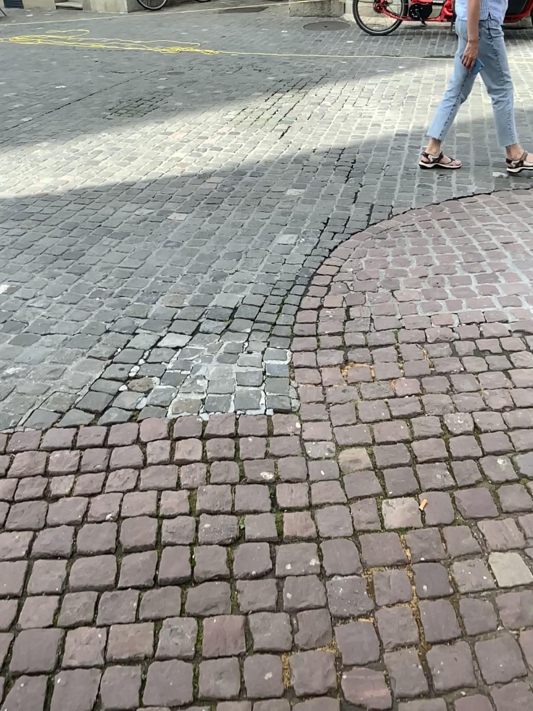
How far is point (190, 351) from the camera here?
2642 mm

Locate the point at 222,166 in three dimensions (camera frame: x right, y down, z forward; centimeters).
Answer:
(-29, -125, 447)

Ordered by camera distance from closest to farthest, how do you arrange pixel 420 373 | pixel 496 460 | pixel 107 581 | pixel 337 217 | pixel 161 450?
pixel 107 581 → pixel 496 460 → pixel 161 450 → pixel 420 373 → pixel 337 217

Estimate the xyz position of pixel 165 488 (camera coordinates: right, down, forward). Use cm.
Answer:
(-30, 40, 204)

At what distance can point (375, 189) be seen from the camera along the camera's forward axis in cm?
404

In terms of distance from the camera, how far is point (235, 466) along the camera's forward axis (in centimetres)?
211

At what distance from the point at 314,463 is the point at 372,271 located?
4.29ft

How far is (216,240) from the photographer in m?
3.51

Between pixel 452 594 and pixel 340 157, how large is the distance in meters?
3.42

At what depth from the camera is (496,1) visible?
3695 millimetres

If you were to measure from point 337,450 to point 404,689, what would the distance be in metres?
0.78

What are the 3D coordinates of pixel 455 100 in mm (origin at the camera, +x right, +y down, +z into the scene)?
(1165, -1577, 4115)

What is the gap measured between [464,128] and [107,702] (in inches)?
178

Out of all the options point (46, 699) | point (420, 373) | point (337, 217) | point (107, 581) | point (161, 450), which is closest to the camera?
point (46, 699)

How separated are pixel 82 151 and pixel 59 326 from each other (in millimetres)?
2555

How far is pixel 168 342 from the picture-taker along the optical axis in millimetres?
2708

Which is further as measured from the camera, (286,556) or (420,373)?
(420,373)

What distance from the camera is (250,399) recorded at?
7.76ft

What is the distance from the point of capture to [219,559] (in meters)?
1.81

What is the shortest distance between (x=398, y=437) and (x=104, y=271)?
1.75 m

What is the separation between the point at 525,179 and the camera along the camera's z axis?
403 centimetres

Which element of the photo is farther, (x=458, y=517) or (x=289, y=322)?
(x=289, y=322)
